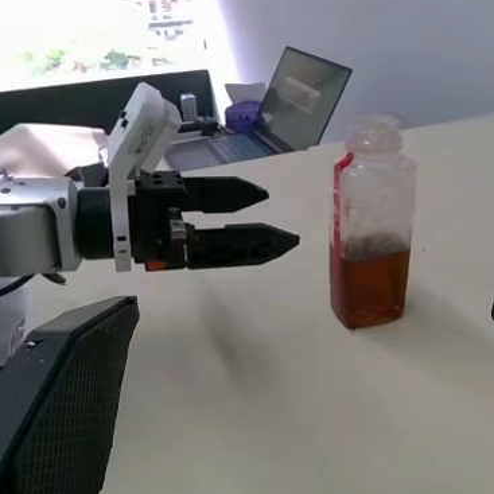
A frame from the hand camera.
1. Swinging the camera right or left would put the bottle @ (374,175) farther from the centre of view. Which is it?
left
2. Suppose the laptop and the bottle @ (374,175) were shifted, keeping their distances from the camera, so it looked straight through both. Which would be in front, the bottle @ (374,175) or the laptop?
the bottle
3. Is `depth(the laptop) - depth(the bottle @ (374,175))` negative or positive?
positive
